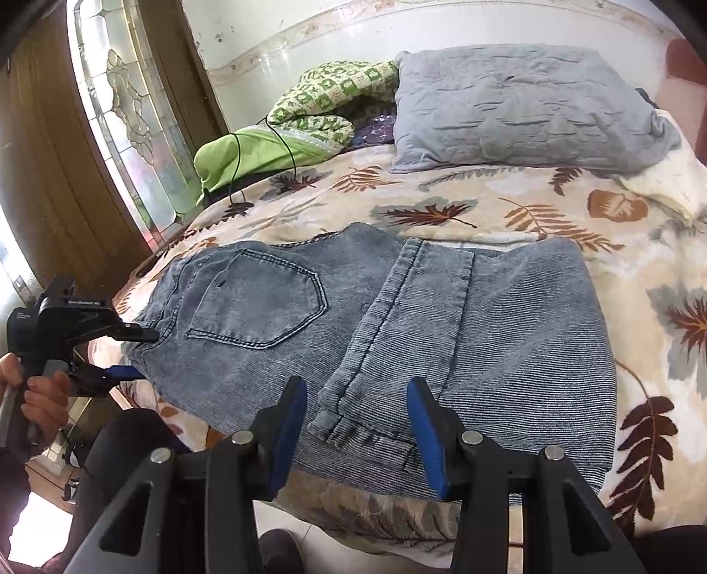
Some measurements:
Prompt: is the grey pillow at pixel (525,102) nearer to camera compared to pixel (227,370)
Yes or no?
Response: No

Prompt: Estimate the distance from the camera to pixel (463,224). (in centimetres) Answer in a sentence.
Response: That's 32.7 cm.

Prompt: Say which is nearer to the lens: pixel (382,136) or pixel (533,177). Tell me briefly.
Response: Looks like pixel (533,177).

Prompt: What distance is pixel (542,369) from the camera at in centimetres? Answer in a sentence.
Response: It's roughly 13.4 cm from the lens.

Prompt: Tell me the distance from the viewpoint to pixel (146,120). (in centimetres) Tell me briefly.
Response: Somewhere near 74.4 cm.

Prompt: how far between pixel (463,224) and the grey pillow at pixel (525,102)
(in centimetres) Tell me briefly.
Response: Straight line: 34.0 cm.

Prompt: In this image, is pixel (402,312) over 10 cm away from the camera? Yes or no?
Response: Yes

